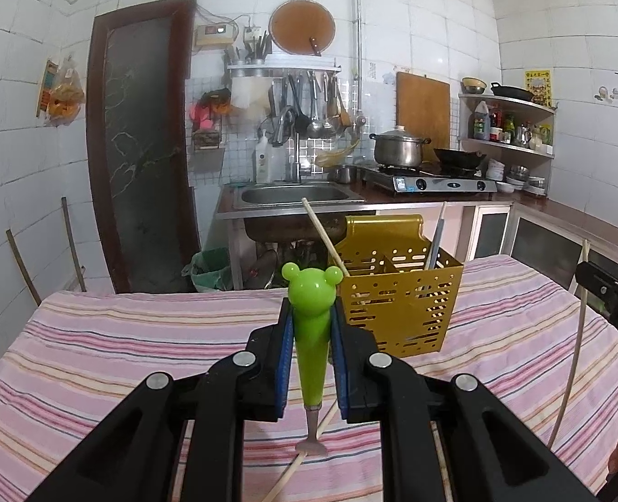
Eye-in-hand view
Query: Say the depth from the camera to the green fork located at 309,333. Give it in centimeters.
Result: 10.5 centimeters
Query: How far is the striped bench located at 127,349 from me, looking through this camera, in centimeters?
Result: 31.4 centimeters
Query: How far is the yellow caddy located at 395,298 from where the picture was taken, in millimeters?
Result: 295 millimeters
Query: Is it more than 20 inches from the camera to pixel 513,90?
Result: yes
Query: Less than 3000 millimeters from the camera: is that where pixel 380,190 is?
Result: yes
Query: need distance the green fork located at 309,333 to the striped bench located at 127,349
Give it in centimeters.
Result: 34.1 centimeters
